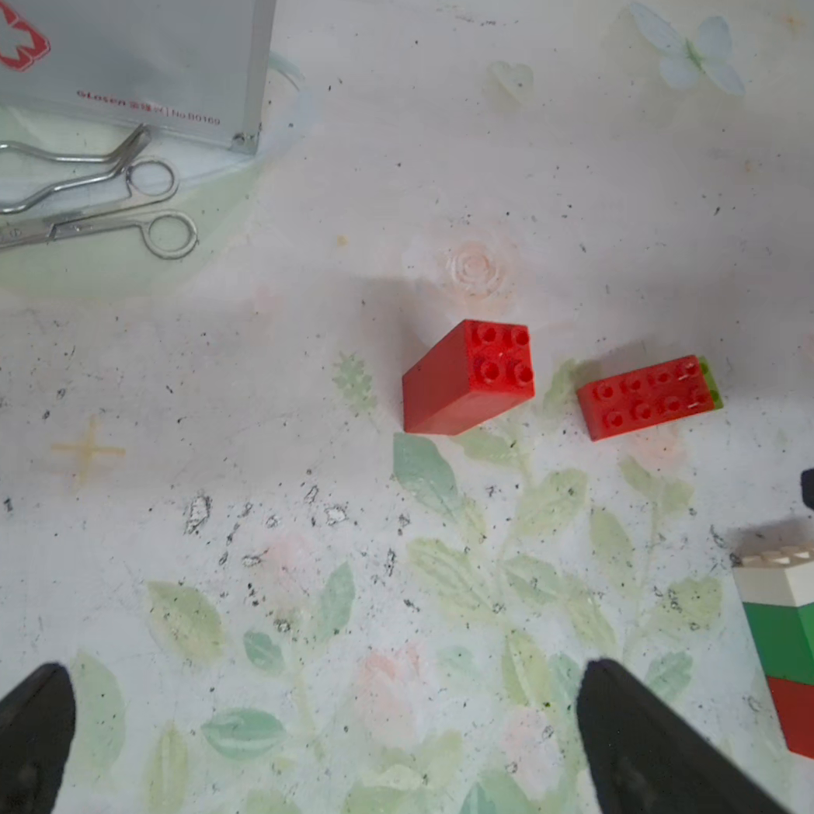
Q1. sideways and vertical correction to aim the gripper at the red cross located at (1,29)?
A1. left by 154 millimeters; up by 122 millimeters

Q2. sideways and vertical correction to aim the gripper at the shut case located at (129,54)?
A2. left by 99 millimeters; up by 113 millimeters

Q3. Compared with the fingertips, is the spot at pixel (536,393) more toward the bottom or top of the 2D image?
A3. top

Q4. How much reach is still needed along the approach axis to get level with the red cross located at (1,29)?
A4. 228 millimeters

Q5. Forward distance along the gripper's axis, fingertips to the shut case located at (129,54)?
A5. 235 millimeters

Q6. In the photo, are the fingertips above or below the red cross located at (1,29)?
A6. below

